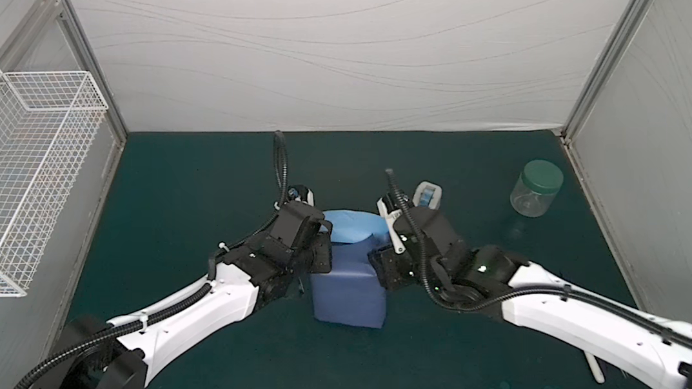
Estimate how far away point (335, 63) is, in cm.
111.7
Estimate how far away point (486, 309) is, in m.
0.562
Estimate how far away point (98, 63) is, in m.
1.104
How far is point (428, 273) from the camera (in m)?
0.604
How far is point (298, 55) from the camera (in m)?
1.103
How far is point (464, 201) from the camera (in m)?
1.098
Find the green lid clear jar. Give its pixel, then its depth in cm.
(534, 193), 102.7 cm
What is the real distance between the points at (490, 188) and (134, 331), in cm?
84.0
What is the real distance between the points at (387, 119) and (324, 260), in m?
0.556
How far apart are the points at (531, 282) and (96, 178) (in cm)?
104.2
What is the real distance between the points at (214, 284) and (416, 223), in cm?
26.3
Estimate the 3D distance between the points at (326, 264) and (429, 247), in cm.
23.3
